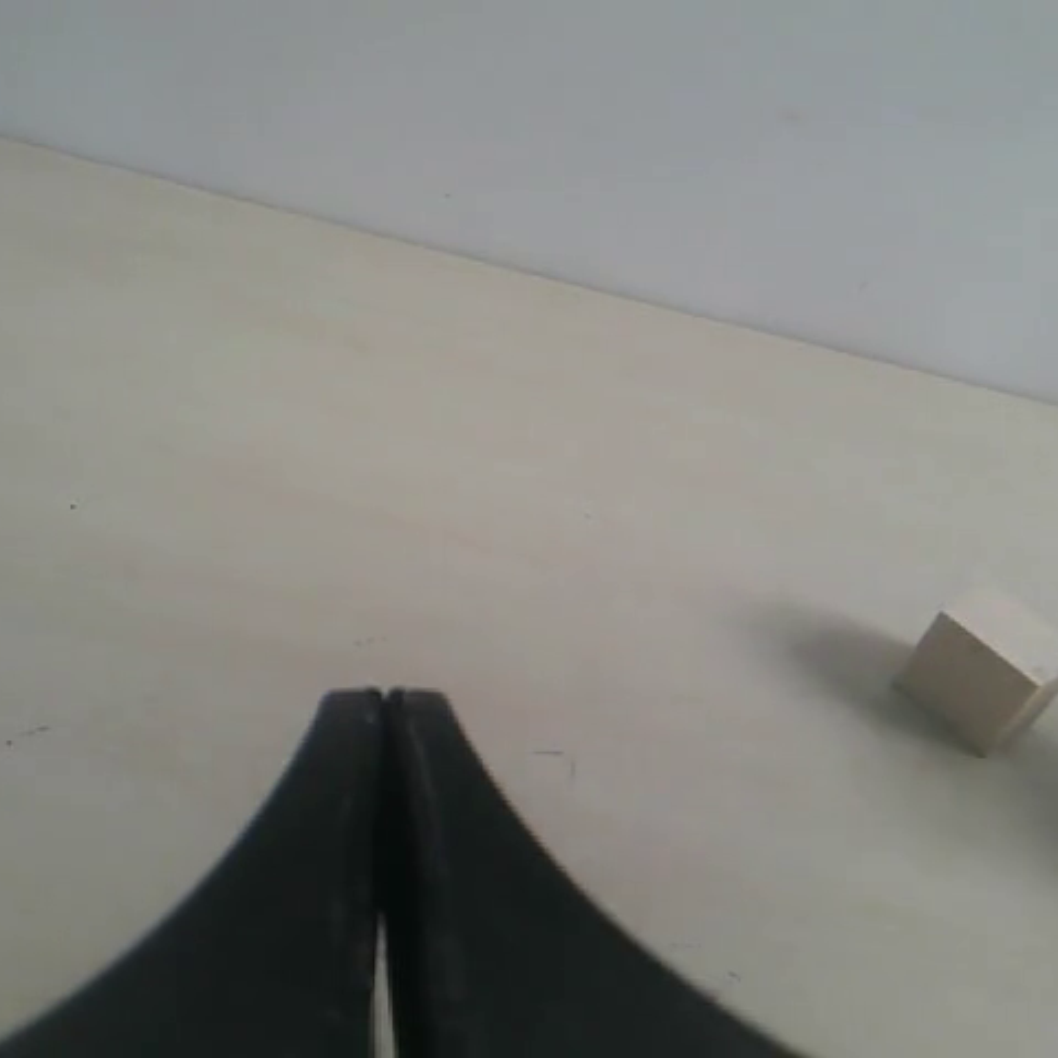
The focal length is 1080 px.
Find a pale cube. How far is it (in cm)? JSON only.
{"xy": [995, 668], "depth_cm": 39.2}
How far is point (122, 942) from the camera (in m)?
0.283
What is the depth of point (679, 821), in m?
0.349
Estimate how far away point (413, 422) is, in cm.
51.0
